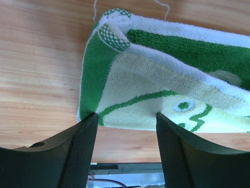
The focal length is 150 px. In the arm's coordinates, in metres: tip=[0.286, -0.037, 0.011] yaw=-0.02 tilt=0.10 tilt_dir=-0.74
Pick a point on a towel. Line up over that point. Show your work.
Towel: at (164, 82)
Going straight down, the gripper lands at: (126, 113)
Error right in the image ≈ 0.024 m
Error up in the image ≈ 0.058 m
Image right, in the arm's axes = (cos(yaw), sin(yaw)) = (cos(-0.02), sin(-0.02)) = (1.000, -0.020)
Image up, in the arm's axes = (-sin(yaw), cos(yaw)) = (0.020, 1.000)
Move = error right × image right + error up × image up = 0.024 × (1.000, -0.020) + 0.058 × (0.020, 1.000) = (0.025, 0.058) m
New position = tip + move = (0.286, -0.037) + (0.025, 0.058) = (0.311, 0.021) m
Distance to move = √(0.025² + 0.058²) = 0.063 m
Already lined up (within 0.02 m)? 0.063 ≥ 0.02, so no
